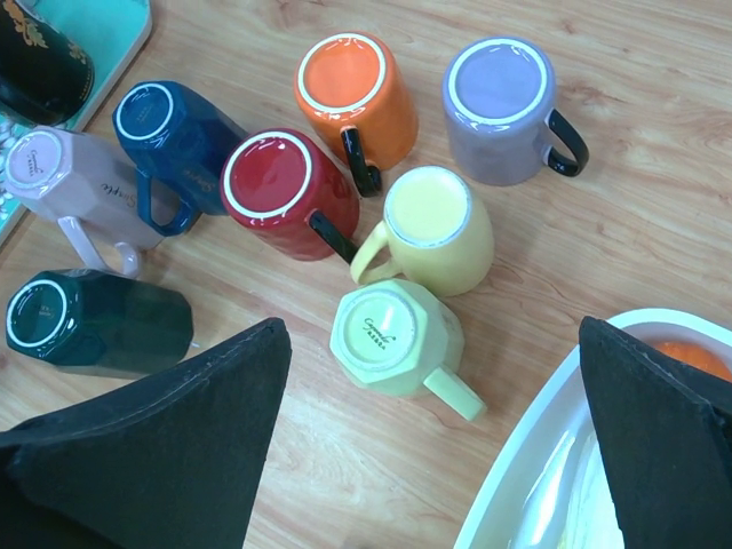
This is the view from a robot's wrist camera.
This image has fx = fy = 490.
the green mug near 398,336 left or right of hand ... left
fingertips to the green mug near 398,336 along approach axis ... 3 in
